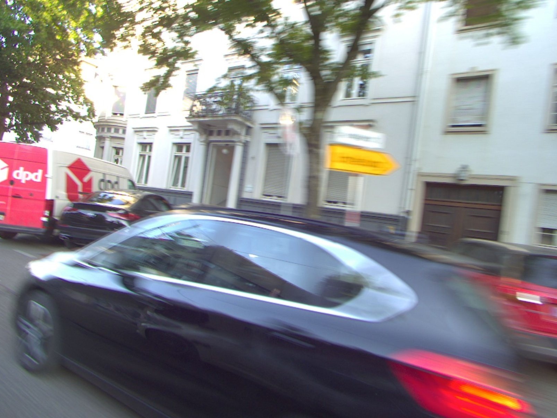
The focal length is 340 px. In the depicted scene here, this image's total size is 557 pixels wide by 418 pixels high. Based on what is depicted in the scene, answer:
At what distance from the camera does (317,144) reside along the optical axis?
665 centimetres

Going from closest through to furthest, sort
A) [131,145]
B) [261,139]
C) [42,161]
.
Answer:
[42,161]
[261,139]
[131,145]

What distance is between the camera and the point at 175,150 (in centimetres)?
1721

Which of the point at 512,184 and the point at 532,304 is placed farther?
the point at 512,184

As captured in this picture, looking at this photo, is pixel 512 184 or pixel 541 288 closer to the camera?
pixel 541 288

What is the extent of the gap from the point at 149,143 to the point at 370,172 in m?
15.8

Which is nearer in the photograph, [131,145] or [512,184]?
[512,184]

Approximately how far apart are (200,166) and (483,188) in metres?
10.9

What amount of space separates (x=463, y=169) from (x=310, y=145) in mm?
5600

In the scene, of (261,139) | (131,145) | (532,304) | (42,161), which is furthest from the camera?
(131,145)

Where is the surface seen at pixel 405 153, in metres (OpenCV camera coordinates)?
(4.08, -1.71, 10.99)

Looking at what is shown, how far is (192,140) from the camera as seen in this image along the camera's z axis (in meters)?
16.3

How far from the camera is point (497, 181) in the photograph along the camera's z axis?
9520mm

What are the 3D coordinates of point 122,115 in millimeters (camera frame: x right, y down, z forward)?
(-9126, -5274, 20413)

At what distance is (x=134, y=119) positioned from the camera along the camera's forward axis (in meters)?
18.9

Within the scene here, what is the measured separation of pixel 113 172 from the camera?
1179cm

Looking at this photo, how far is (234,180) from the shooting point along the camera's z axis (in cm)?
1425

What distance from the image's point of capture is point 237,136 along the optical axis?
1427cm

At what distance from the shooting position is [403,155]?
11.0 m

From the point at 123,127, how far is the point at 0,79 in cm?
688

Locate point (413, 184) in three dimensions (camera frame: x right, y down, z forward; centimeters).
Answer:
(423, -74, 1069)

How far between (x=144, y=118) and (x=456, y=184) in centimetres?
1538

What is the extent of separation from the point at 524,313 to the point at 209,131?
13688 mm
